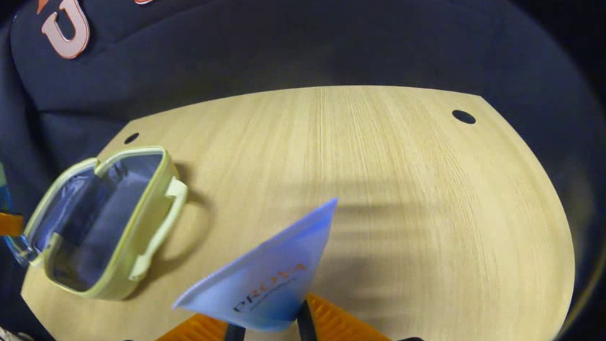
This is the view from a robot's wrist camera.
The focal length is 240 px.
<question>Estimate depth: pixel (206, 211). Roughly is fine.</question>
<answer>31 centimeters</answer>
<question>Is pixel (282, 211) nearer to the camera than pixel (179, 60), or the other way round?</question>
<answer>pixel (282, 211)</answer>
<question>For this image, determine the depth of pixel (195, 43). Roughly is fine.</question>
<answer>41 centimeters</answer>
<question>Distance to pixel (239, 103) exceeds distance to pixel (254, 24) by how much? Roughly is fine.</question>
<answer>15 centimeters</answer>
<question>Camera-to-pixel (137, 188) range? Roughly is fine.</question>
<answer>36 centimeters</answer>
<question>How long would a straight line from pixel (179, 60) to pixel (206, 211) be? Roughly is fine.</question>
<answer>43 centimeters</answer>
